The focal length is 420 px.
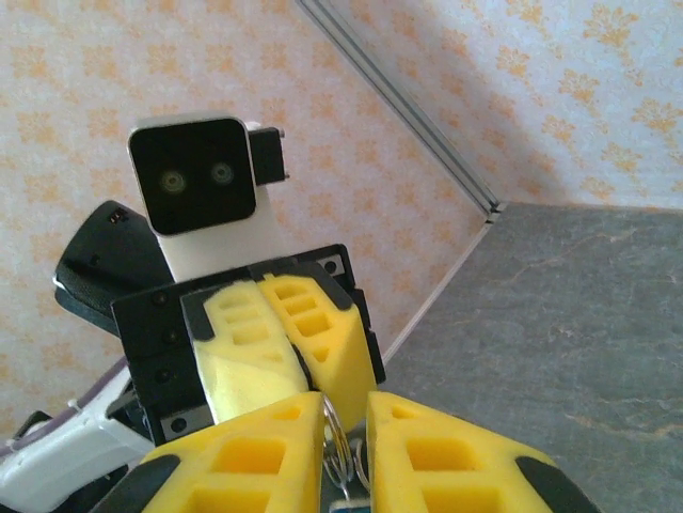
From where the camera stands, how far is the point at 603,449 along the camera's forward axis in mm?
442

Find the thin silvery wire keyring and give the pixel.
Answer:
(338, 433)

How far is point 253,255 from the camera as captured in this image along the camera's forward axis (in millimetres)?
182

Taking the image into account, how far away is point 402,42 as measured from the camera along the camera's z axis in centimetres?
68.6

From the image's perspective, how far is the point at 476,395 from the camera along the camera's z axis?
607 millimetres

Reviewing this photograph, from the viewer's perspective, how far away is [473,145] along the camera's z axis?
0.802 metres

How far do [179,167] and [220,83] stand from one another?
2.080 ft

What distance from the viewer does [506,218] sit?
83.2 cm

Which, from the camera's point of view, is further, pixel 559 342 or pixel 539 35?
pixel 559 342

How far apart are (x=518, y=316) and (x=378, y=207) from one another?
0.350 m

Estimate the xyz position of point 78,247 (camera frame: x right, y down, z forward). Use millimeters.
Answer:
(-167, -3, 258)

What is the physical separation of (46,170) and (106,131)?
0.109 m

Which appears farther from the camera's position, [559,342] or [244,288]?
[559,342]

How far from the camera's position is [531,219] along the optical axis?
2.531 ft

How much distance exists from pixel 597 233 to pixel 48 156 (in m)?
0.867

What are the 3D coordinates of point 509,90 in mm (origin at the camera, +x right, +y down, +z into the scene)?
(240, -238, 607)

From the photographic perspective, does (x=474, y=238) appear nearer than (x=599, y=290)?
No

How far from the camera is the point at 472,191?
904 mm
